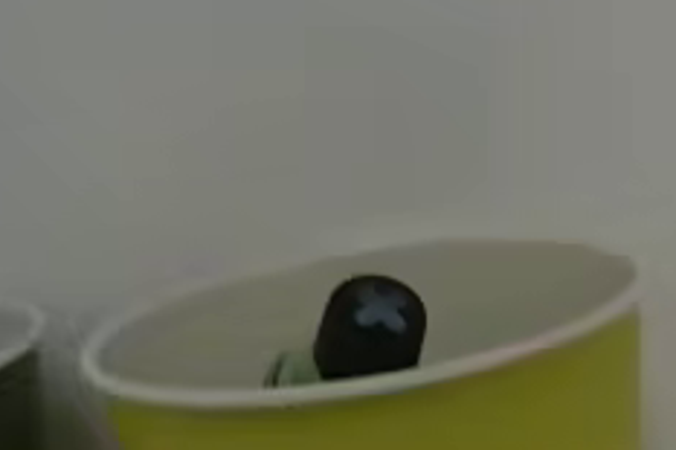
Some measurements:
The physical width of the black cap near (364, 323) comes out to 3.1 centimeters.
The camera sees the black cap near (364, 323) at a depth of 32.6 centimeters.
